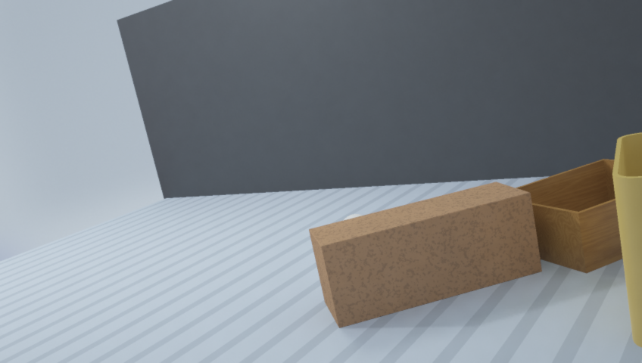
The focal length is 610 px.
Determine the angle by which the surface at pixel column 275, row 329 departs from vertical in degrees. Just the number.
90
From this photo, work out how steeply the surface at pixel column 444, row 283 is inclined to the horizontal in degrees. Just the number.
90
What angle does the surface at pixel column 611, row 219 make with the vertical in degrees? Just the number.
0
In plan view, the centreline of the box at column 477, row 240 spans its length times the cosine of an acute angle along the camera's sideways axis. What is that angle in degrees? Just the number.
11
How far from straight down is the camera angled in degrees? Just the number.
79
